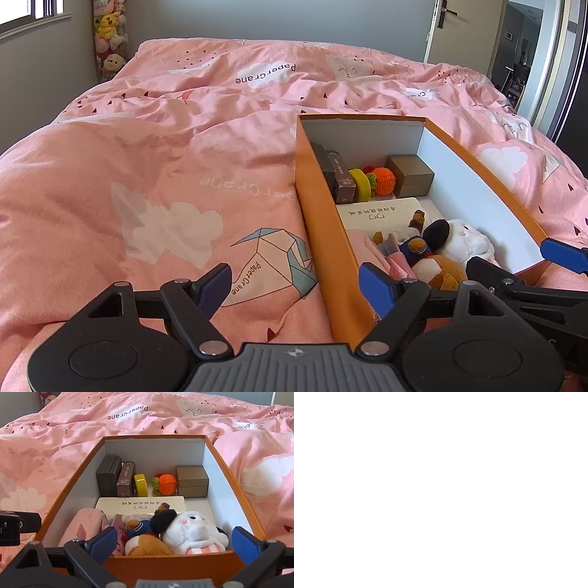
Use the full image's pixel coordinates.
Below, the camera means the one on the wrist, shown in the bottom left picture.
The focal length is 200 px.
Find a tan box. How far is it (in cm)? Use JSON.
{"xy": [191, 481], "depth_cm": 39.0}
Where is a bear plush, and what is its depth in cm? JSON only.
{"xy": [141, 526], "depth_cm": 23.9}
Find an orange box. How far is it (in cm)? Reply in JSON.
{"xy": [53, 516], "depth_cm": 18.9}
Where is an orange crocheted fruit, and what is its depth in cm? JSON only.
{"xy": [166, 484], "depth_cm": 39.7}
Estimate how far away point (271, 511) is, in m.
0.288
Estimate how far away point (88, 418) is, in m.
0.747
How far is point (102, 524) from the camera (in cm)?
23.8
